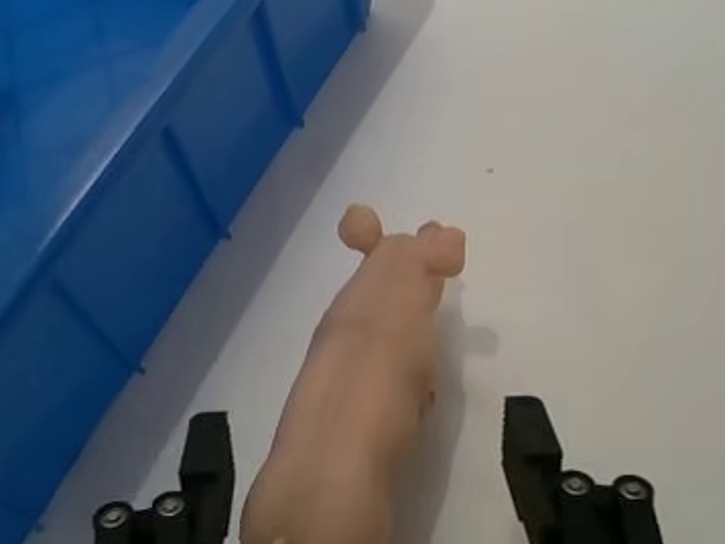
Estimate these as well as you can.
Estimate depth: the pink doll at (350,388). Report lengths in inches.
6
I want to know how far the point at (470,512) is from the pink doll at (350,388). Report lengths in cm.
5
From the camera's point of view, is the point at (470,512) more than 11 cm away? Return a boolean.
True
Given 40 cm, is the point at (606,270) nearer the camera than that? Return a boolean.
True
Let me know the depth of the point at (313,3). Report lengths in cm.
24
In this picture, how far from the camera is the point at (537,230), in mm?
233
